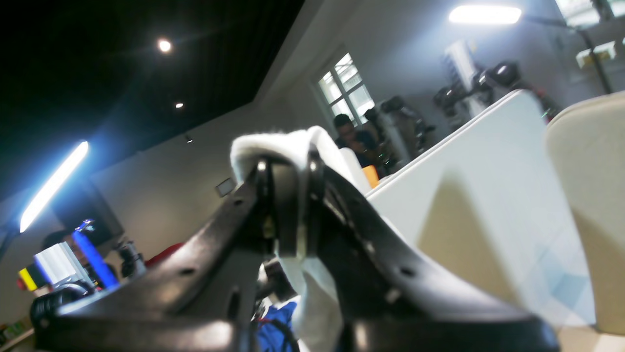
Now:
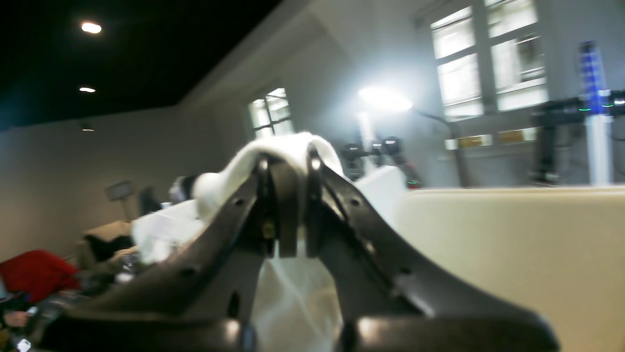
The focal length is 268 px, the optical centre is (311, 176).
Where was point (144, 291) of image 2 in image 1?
on the gripper
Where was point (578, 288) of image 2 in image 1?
out of view
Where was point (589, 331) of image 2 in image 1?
out of view
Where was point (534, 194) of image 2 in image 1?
out of view
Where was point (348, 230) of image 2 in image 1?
on the gripper
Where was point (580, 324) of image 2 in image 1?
out of view
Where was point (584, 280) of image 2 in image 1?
out of view
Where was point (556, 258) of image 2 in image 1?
out of view
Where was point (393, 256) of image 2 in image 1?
on the gripper
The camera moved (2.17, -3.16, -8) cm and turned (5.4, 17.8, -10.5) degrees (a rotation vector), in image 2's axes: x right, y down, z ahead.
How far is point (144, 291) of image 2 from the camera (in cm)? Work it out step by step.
Match in image 1: it moves with the camera, so can't triangulate
Depth by eye ≈ 5.2 cm
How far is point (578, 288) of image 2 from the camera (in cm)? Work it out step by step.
Match in image 1: out of view, so can't triangulate
Depth by eye ≈ 39.0 cm
